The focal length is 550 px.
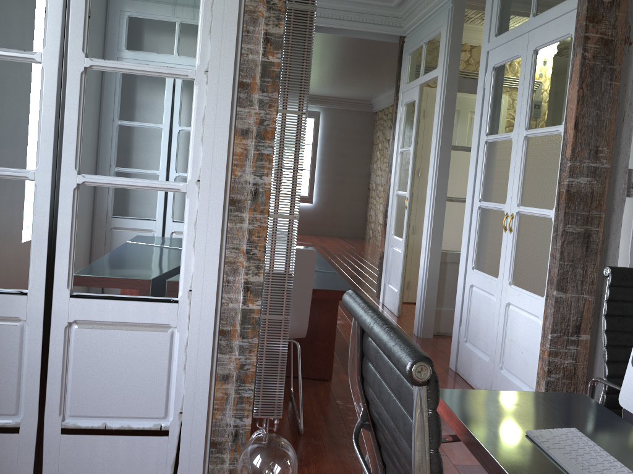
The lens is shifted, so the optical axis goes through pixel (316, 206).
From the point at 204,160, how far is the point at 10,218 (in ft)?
2.44

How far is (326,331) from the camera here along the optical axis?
11.1 ft

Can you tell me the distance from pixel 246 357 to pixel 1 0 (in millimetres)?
1599

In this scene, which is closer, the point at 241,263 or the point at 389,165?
the point at 241,263

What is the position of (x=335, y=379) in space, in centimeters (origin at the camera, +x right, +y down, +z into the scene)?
(12, 108, 343)

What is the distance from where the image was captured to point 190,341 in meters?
2.12

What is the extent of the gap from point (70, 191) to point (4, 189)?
0.23 meters

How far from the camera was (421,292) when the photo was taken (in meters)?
4.54

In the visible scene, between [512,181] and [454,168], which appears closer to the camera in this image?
[512,181]

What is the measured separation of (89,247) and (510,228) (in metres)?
2.25

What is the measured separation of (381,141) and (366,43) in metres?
4.45

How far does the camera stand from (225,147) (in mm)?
2090

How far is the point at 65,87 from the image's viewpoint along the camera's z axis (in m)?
2.01

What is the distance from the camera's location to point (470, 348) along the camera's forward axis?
140 inches

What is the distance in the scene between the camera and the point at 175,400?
2136 millimetres

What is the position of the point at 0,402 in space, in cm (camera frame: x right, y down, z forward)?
(-119, 74, 206)

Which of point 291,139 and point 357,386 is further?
point 291,139

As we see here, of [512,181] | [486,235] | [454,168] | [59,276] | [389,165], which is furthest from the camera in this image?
[389,165]

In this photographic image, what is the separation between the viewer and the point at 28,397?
81.2 inches

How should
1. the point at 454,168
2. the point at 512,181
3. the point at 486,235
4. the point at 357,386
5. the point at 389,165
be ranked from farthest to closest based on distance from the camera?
1. the point at 389,165
2. the point at 454,168
3. the point at 486,235
4. the point at 512,181
5. the point at 357,386

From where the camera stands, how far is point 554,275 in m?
2.22

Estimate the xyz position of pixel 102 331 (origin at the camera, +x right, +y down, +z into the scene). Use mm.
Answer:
(-817, 478, 2093)

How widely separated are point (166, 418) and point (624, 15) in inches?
94.9
